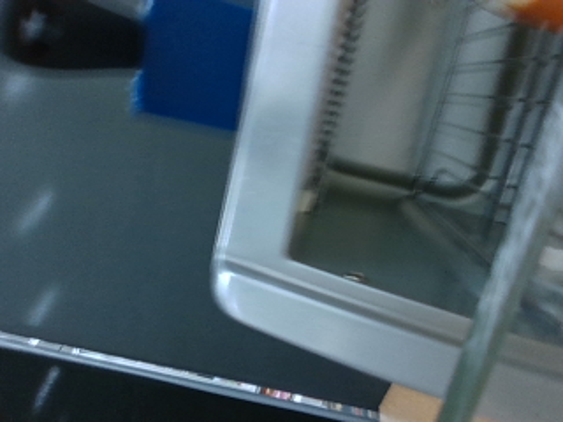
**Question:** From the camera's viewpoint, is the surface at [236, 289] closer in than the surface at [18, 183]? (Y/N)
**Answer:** Y.

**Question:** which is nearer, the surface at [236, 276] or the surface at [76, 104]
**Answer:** The surface at [236, 276] is nearer the lens.

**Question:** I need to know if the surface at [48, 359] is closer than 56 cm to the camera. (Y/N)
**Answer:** N.

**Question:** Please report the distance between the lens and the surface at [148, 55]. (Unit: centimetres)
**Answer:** Its depth is about 19.5 cm.

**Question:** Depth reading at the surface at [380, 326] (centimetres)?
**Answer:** That's 17.1 cm.

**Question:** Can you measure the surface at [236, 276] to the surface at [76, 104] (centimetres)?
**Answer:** ~52.1 cm

